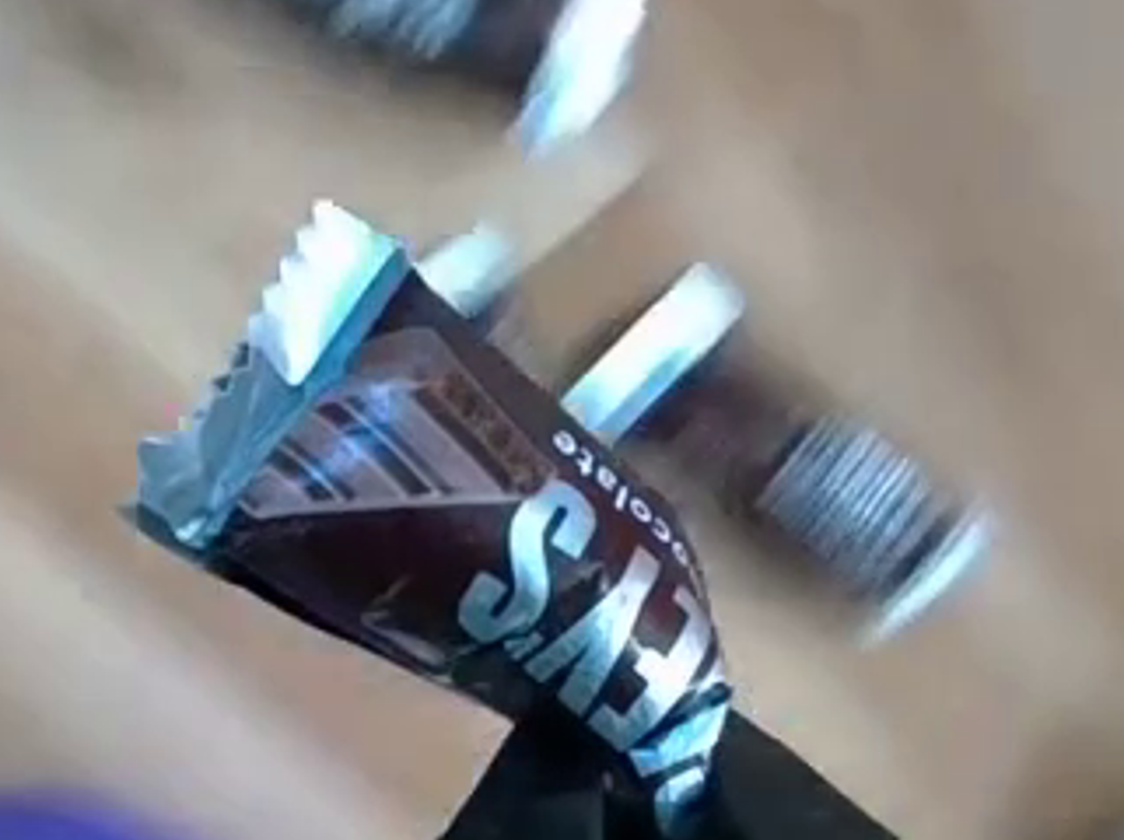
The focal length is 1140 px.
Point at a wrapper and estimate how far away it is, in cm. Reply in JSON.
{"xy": [376, 484], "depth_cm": 7.9}
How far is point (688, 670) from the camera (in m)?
0.090
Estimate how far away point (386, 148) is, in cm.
17.9
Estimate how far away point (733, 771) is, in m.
0.087
